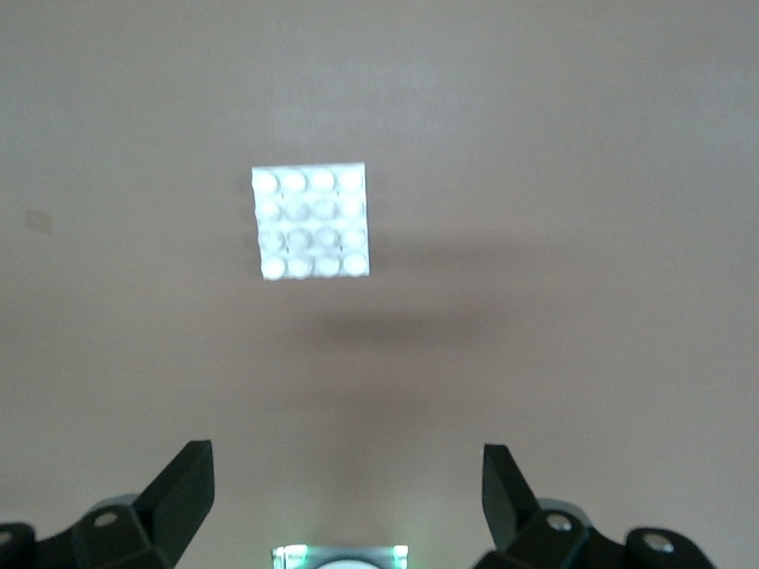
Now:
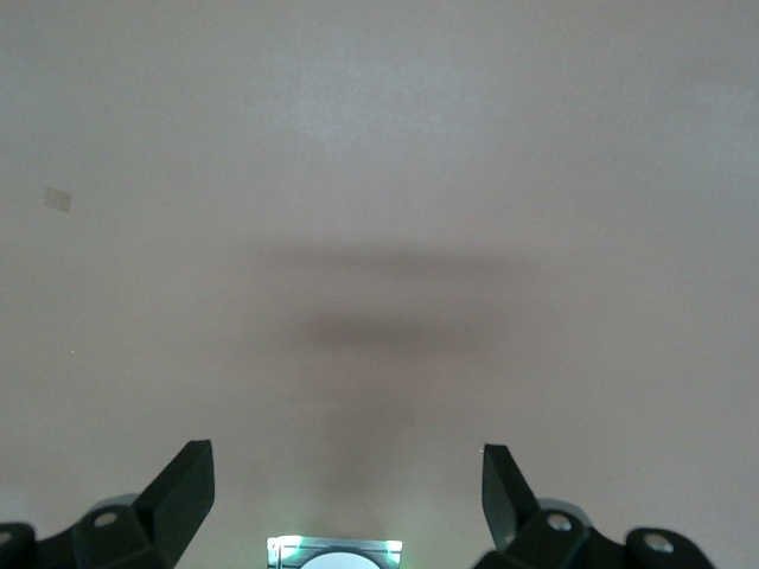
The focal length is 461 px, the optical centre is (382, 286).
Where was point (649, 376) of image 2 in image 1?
[650, 367]
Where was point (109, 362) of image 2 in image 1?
[102, 381]
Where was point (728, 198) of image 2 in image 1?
[723, 181]
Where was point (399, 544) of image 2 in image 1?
[405, 549]
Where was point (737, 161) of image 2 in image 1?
[729, 142]
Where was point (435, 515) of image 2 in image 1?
[440, 518]
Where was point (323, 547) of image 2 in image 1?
[328, 555]
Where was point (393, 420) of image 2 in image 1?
[390, 425]
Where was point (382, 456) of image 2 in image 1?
[382, 462]
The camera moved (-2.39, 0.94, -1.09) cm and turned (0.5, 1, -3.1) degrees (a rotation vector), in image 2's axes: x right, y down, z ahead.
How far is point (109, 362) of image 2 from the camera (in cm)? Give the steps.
In image 1: (102, 381)
Lens distortion: small
Corrected for the turn = (102, 381) rotated by (-0.5, -1, 3.1) degrees = (85, 371)
Parallax in x = 85 − 109 = -24 px
Pixels from centre = 85 − 382 = -297 px
Depth = (focal length × move right − pixels from centre × move ahead) / parallax = (461 × (-2.39) − (-297) × (-1.09)) / (-24) = (-1101.79 − 323.73) / (-24) = -1425.52 / (-24) = 59.4 cm
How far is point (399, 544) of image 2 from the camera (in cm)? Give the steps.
In image 1: (405, 549)
Lens distortion: small
Corrected for the turn = (405, 549) rotated by (-0.5, -1, 3.1) degrees = (383, 555)
Parallax in x = 383 − 399 = -16 px
Pixels from centre = 383 − 382 = 1 px
Depth = (focal length × move right − pixels from centre × move ahead) / parallax = (461 × (-2.39) − 1 × (-1.09)) / (-16) = (-1101.79 − (-1.09)) / (-16) = -1100.7 / (-16) = 68.8 cm
